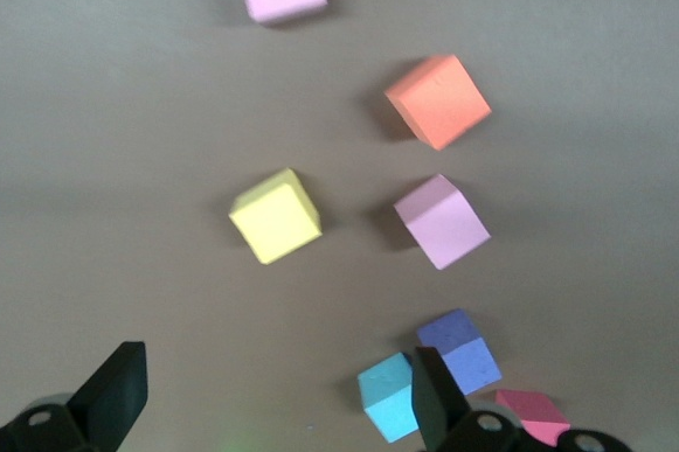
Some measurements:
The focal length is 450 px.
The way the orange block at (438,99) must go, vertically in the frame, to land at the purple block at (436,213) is down.
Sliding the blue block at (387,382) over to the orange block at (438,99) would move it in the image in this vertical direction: up.
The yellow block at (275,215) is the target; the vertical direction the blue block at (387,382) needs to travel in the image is up.
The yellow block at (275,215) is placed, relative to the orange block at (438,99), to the left in this shot.
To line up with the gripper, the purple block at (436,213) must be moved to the left in this image.
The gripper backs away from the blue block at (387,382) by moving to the left.
